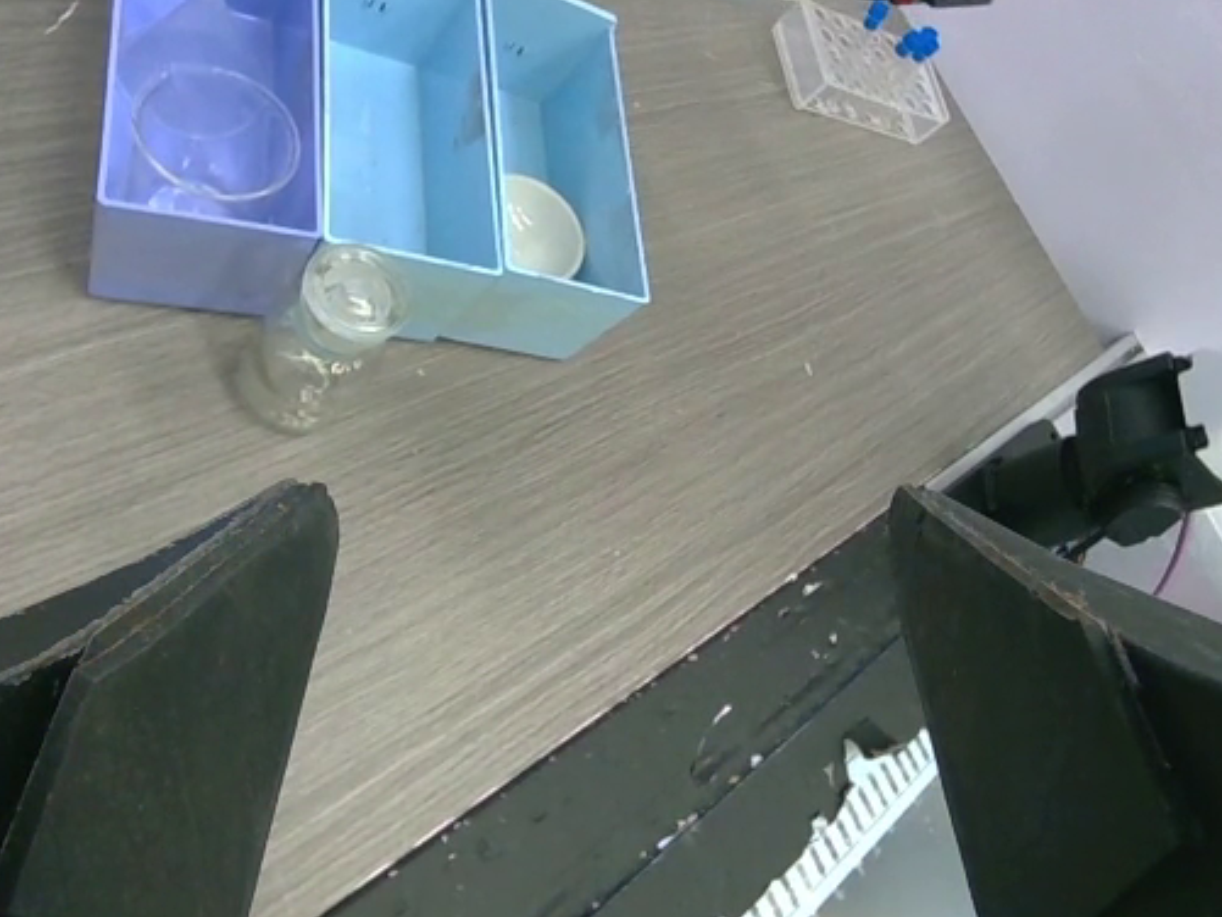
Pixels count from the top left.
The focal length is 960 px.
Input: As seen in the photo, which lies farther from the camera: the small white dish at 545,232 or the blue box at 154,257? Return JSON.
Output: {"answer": "small white dish"}
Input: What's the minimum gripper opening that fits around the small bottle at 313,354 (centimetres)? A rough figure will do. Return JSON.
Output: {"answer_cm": 4}
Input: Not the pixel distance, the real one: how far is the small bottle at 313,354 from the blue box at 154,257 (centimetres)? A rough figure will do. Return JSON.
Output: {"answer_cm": 7}
